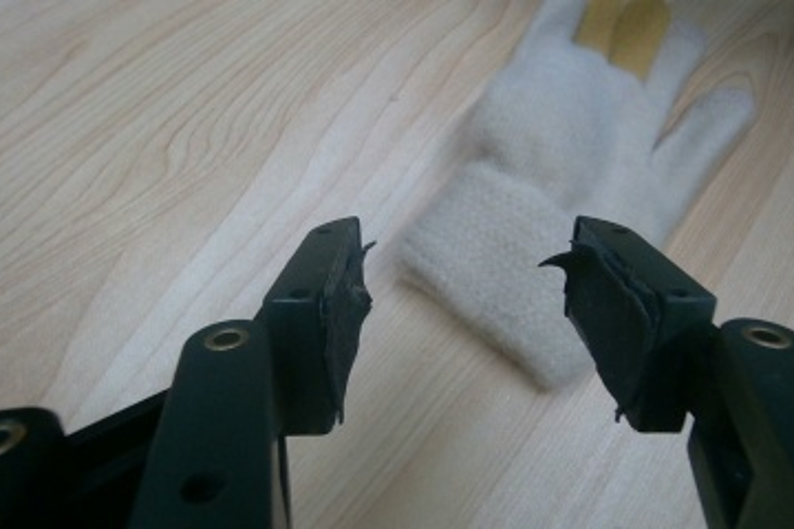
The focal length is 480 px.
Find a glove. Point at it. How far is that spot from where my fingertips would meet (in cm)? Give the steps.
Where the fingertips would meet: pixel (477, 273), depth ≈ 11.2 cm
Glove: pixel (576, 157), depth ≈ 17.2 cm
Forward = object depth - fingertip depth = 17.2 - 11.2 = 6.0 cm
Right of the fingertips ≈ 4.1 cm
Down from the fingertips ≈ -4.0 cm
Straight-line distance = √(forward² + right² + down²) = √(6.0² + 4.1² + (-4.0)²) = 8.3 cm
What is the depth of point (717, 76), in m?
0.231
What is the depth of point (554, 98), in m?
0.176
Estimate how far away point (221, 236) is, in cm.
17.4
